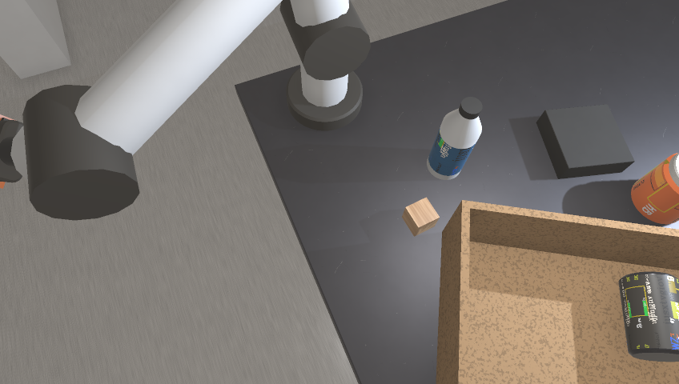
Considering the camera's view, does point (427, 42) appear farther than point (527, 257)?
Yes

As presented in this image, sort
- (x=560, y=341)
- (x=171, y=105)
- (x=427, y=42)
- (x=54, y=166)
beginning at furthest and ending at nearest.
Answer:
(x=427, y=42) → (x=560, y=341) → (x=171, y=105) → (x=54, y=166)

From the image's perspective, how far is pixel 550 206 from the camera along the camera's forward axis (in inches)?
30.00

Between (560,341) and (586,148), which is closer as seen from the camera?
(560,341)

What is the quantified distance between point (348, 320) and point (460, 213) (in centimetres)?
22.5

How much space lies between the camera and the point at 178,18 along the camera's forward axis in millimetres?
489

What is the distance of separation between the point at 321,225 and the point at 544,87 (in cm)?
51.0

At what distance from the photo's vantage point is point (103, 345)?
1.228 m

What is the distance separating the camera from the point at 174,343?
4.053 ft

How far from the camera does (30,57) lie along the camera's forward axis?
1.554 metres

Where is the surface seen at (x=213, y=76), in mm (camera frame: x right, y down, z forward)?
(-454, -417, 1645)

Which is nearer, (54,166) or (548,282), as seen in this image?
(54,166)

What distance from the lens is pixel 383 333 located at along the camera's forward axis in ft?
2.174

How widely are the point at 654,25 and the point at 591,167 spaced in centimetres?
43.9

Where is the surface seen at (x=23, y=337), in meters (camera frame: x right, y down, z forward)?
(-0.852, 0.392, 1.232)

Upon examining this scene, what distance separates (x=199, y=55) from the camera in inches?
19.65

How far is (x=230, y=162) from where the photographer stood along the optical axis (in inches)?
58.62

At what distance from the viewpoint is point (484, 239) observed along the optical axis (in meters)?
0.712

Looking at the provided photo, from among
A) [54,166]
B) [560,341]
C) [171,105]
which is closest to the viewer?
[54,166]

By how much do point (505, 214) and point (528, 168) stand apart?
21.0cm

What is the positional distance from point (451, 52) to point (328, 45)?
36.6cm

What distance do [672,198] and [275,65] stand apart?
1.322 meters

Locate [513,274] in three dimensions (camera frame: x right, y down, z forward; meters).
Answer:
(0.269, 0.127, 0.705)
